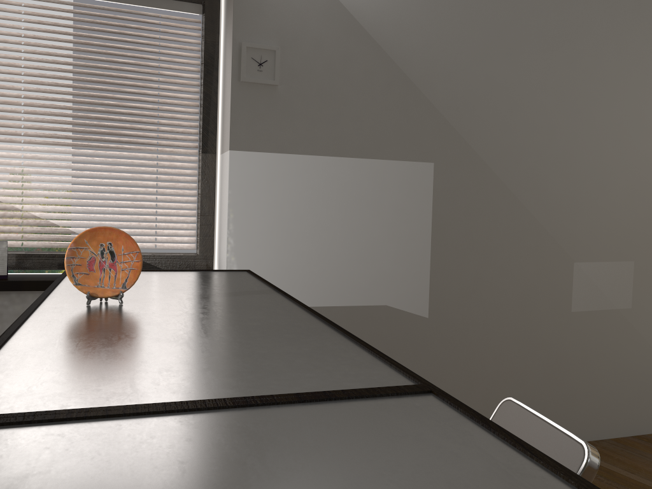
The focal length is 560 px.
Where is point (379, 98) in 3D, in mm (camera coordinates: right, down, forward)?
(276, -750, 2900)

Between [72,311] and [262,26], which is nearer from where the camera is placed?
[72,311]

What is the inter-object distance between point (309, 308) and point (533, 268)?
2.23 m

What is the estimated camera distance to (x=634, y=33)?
3.39m

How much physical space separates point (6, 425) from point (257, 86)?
2.27 meters

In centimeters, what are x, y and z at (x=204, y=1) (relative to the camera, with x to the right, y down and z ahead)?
(-61, -123, 285)

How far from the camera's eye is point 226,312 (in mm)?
1361

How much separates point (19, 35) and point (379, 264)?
2046 millimetres

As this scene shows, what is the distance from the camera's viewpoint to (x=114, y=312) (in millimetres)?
1308

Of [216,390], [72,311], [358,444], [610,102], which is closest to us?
[358,444]

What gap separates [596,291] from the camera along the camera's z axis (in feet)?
11.3

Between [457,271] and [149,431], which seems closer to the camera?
[149,431]

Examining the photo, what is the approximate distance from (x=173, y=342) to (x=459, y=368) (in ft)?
7.92

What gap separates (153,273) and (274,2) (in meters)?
1.47

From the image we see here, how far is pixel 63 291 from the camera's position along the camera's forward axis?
158 cm

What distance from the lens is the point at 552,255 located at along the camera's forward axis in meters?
3.32

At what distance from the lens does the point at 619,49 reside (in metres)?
3.36

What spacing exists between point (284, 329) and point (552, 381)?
2.70 m

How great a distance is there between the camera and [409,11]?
2916 millimetres

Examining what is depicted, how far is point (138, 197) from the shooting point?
286 centimetres

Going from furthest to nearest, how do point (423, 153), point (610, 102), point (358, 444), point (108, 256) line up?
1. point (610, 102)
2. point (423, 153)
3. point (108, 256)
4. point (358, 444)

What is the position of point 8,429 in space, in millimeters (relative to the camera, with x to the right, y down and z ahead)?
(-359, 209, 638)

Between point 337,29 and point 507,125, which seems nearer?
point 337,29
